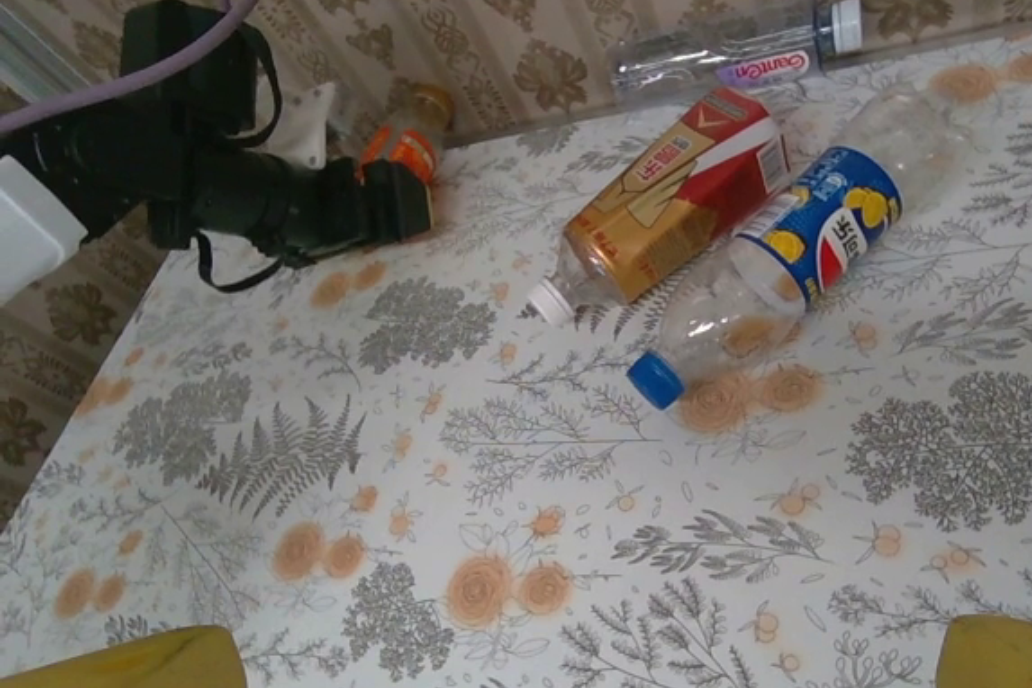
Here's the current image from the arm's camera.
the blue-capped bottle seen at (733, 307) real width:
53 mm.
physical length of the blue-capped bottle seen at (733, 307):
242 mm.
viewer distance to the blue-capped bottle seen at (733, 307):
368 mm.
